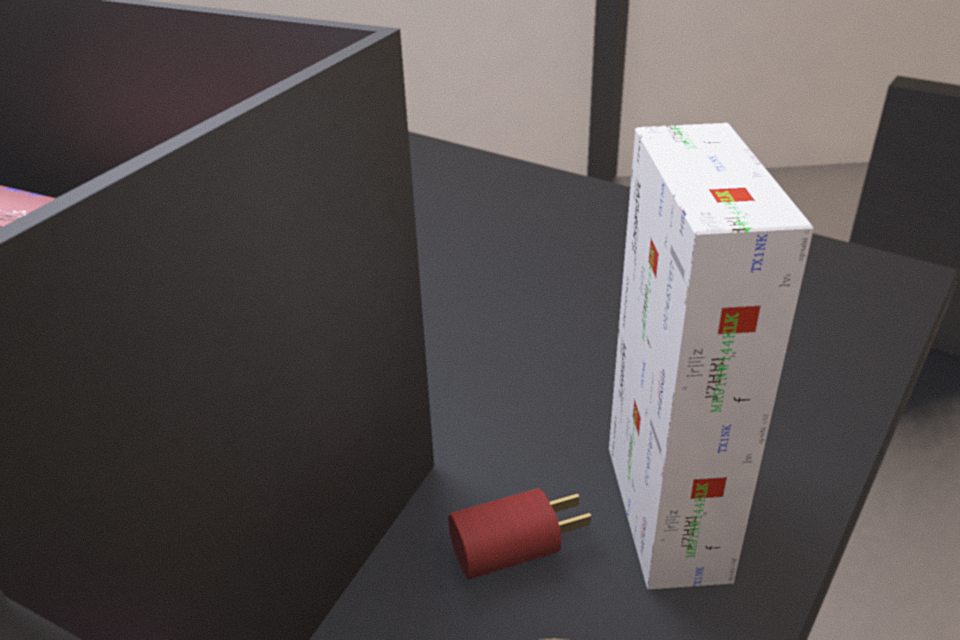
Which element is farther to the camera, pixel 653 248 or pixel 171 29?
pixel 171 29

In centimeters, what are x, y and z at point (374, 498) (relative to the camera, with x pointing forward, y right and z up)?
(37.5, -4.7, -8.0)

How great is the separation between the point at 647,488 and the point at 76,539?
0.222 metres

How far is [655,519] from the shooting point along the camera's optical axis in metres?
0.343

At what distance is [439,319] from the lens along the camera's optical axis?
21.30 inches

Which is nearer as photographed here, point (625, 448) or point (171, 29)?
point (171, 29)

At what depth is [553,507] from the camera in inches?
15.31

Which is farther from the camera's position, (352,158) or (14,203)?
(14,203)

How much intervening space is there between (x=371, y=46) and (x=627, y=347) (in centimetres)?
17.2

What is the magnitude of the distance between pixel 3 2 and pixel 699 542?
1.273 ft

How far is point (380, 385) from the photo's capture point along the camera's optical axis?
0.356m

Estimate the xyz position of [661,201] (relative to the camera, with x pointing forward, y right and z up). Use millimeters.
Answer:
(305, 66, 43)

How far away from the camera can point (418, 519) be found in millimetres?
402

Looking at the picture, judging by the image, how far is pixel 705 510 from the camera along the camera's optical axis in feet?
1.111

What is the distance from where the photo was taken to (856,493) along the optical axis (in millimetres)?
409

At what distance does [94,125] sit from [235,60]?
102 millimetres

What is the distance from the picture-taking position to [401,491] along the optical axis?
40.1 centimetres
